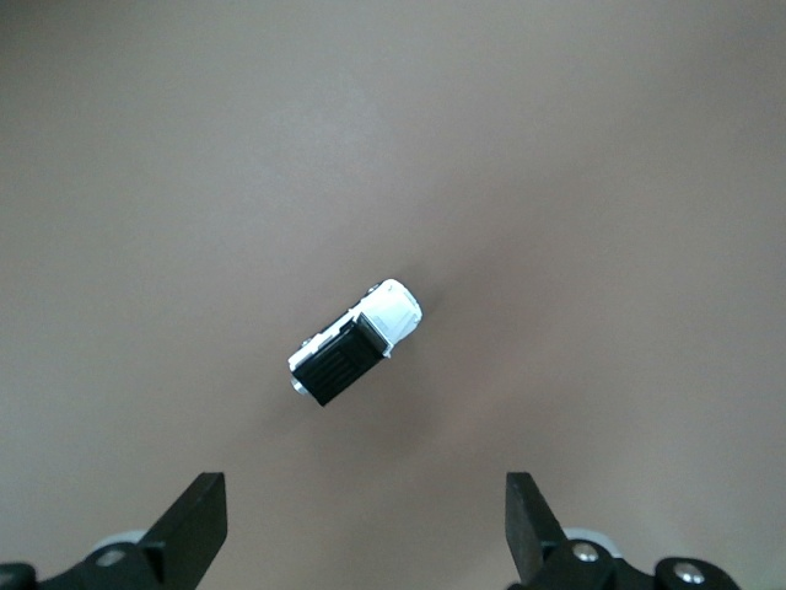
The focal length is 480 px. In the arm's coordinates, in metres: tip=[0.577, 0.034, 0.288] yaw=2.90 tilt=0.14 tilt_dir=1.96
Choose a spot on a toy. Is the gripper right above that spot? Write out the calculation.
Toy: pixel (354, 341)
Where the gripper would land: (359, 311)
Offset right in the image ≈ -0.005 m
Offset up in the image ≈ -0.022 m
Image right, in the arm's axes = (cos(yaw), sin(yaw)) = (cos(2.90), sin(2.90)) = (-0.971, 0.239)
Image up, in the arm's axes = (-sin(yaw), cos(yaw)) = (-0.239, -0.971)
Move = offset right × image right + offset up × image up = -0.005 × (-0.971, 0.239) + (-0.022) × (-0.239, -0.971) = (0.010, 0.020) m
New position = tip + move = (0.577, 0.034) + (0.010, 0.020) = (0.587, 0.054) m
Distance to move = √(0.010² + 0.020²) = 0.022 m
Lined up (within 0.02 m)? 0.022 ≥ 0.02, so no
